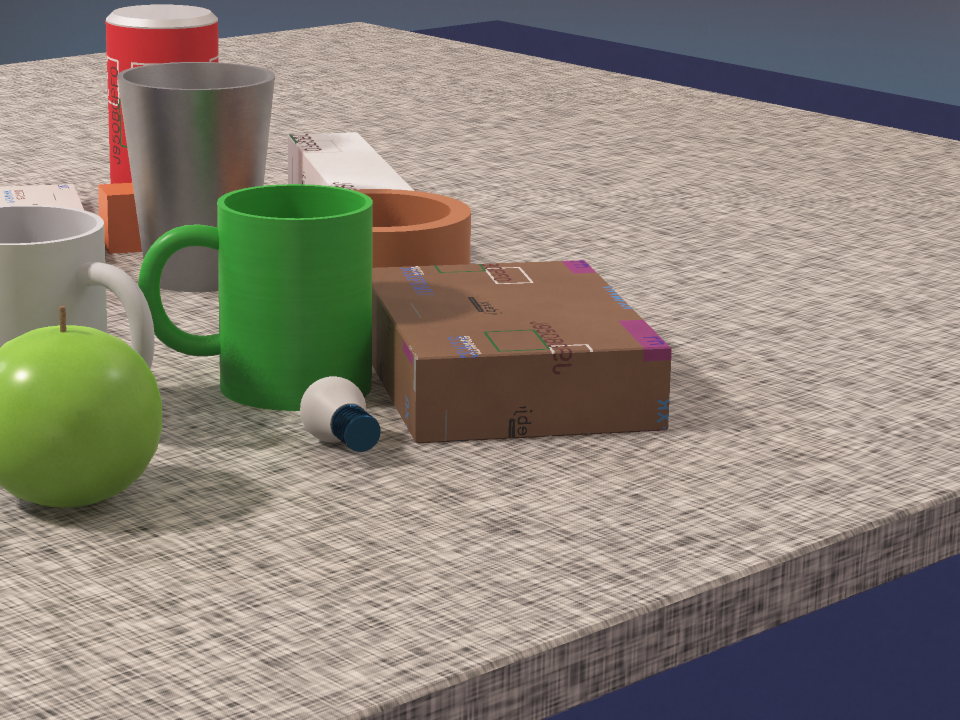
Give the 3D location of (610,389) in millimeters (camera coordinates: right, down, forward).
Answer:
(58, 13, 1037)

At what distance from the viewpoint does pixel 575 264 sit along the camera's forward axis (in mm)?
1170

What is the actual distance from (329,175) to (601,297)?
0.979ft

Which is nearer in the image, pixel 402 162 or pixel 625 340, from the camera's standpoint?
pixel 625 340

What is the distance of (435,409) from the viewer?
102.2 centimetres

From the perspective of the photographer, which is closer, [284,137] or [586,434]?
[586,434]

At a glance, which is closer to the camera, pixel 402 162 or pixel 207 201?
pixel 207 201

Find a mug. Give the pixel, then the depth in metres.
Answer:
(280, 291), 1.050 metres

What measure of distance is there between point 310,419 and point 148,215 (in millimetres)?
277

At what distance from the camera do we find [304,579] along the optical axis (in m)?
0.88

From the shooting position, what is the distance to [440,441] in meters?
1.03

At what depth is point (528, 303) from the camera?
3.610ft

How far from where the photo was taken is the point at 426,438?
102.6 centimetres

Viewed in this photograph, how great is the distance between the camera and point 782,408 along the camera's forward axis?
42.62 inches

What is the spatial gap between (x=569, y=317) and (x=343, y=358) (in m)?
0.11

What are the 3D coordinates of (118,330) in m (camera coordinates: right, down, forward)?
(-0.182, -0.015, 1.184)

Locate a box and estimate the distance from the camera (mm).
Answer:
[515,352], 1024 mm

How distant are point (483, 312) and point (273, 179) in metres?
0.46

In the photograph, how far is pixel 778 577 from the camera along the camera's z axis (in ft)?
2.98
